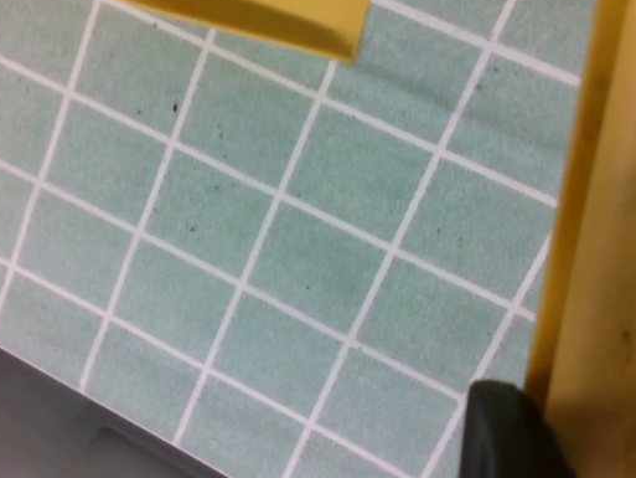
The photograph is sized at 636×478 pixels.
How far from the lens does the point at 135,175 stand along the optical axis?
0.299m

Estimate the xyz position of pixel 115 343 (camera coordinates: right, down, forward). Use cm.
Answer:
(-8.5, 4.4, 31.3)

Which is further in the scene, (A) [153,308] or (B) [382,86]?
(A) [153,308]

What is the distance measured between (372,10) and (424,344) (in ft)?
0.404

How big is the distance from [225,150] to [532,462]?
0.709 ft

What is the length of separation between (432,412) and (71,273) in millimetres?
157

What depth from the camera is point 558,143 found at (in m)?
0.261

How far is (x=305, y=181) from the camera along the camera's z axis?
0.931 ft

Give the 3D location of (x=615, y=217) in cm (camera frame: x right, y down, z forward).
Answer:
(4.2, -0.3, 10.7)

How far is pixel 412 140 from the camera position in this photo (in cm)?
27.3

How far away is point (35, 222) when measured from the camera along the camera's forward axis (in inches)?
12.29

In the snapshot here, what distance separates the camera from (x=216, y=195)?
0.960ft

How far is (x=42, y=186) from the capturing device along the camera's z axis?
1.012ft

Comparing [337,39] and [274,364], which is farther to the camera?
[274,364]

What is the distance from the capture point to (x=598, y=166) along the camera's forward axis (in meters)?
0.109

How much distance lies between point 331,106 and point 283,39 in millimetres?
30

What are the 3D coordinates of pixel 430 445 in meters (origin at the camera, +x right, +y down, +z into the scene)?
(0.043, 0.078, 0.289)

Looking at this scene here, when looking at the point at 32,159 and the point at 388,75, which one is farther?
the point at 32,159

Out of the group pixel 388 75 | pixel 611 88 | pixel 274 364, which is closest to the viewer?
pixel 611 88

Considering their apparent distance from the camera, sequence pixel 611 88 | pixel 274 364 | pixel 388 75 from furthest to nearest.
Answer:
pixel 274 364 → pixel 388 75 → pixel 611 88

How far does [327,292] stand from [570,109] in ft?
0.355

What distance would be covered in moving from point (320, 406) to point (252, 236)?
0.072 m

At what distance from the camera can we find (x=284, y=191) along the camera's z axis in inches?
11.27
